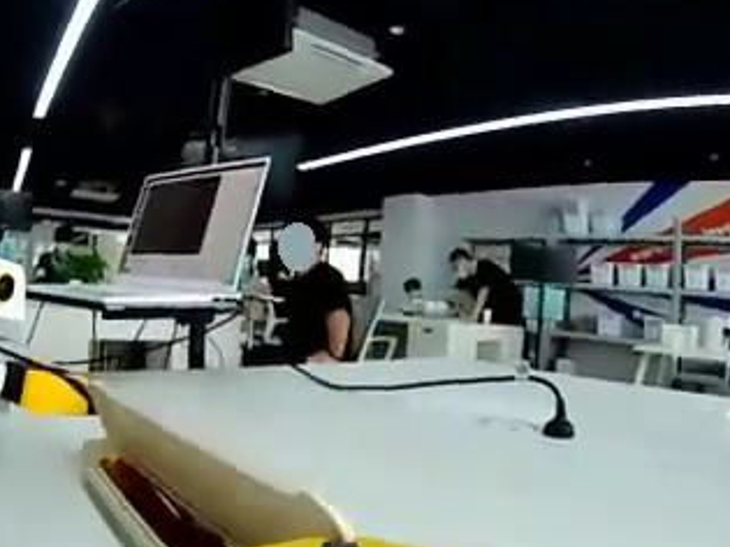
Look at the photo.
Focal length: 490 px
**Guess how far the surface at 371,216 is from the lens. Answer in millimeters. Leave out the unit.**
6353

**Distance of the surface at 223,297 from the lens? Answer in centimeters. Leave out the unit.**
72.6

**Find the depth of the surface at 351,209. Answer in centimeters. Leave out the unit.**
652.8

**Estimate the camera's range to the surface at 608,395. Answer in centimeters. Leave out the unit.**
79.4

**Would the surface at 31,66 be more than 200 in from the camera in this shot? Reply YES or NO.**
NO

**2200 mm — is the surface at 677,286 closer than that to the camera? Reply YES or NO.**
NO

